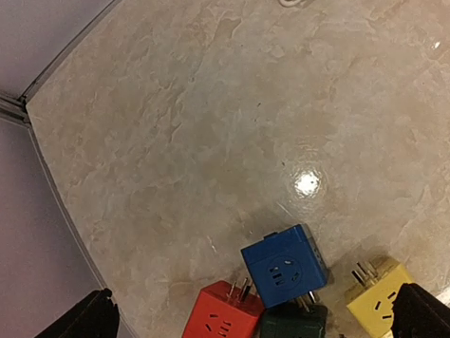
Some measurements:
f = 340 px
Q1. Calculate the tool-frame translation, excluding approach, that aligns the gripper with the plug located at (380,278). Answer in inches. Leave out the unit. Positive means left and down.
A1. [-4.3, 4.9]

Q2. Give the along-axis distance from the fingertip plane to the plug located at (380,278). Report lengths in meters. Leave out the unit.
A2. 0.114

